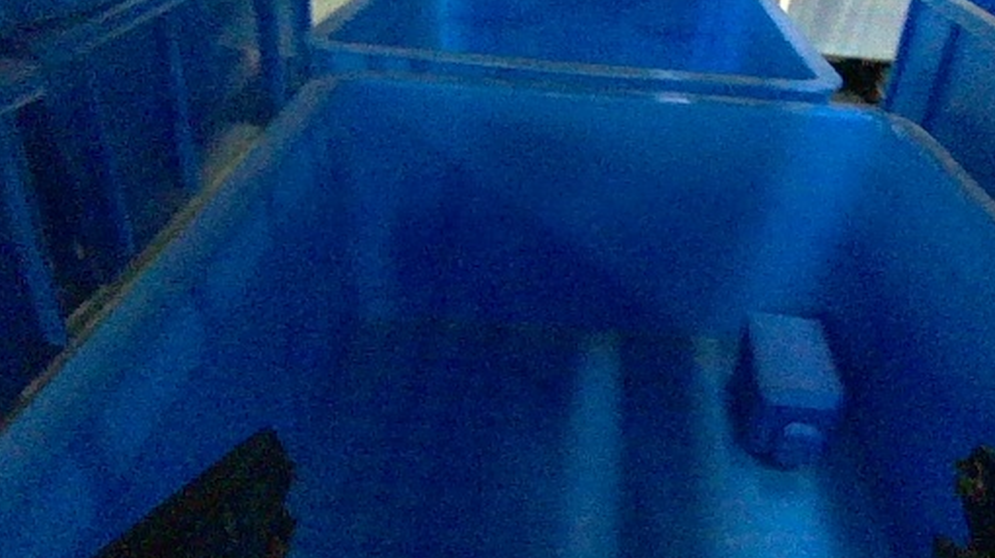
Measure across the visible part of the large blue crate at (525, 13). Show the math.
Real size ≈ 32.1 cm
Opposite edges: (352, 1), (800, 34)
Size in the image = √((800 - 352)² + (34 - 1)²) = 449 px
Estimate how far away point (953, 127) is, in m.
0.684
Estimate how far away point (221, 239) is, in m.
0.270
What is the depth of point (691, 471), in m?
0.407
